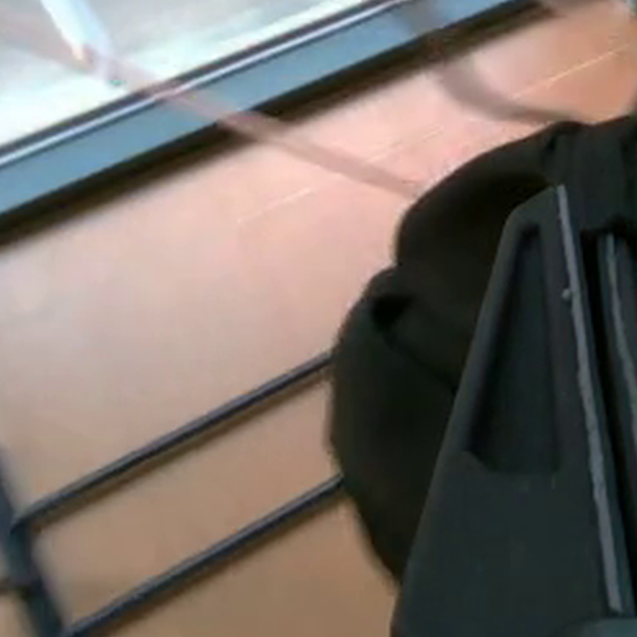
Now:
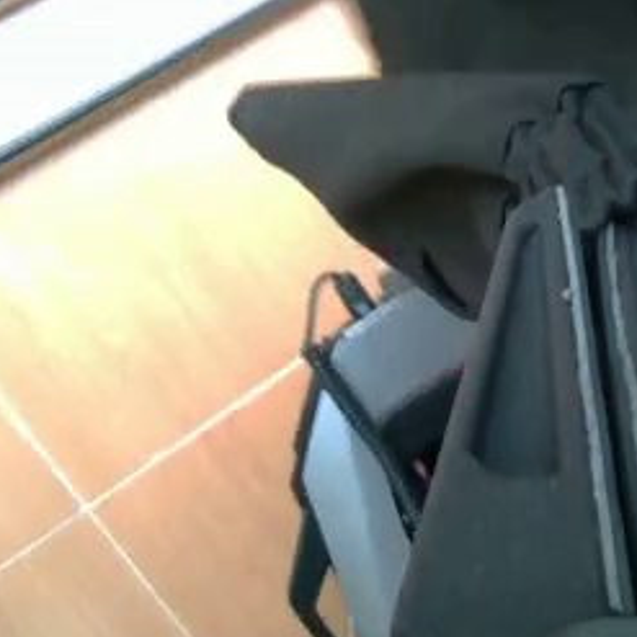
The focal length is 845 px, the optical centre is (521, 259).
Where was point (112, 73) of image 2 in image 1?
[304, 486]
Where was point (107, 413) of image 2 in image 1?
out of view
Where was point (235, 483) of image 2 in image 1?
out of view
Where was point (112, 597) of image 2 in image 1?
out of view
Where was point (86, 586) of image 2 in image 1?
out of view
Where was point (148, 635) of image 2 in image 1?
out of view
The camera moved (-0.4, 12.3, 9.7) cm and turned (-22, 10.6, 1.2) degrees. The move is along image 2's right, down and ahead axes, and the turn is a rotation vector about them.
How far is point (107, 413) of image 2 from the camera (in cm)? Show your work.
In image 1: out of view, so can't triangulate
Depth ≈ 115.6 cm
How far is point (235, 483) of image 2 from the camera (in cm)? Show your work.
In image 1: out of view, so can't triangulate
Depth ≈ 119.4 cm
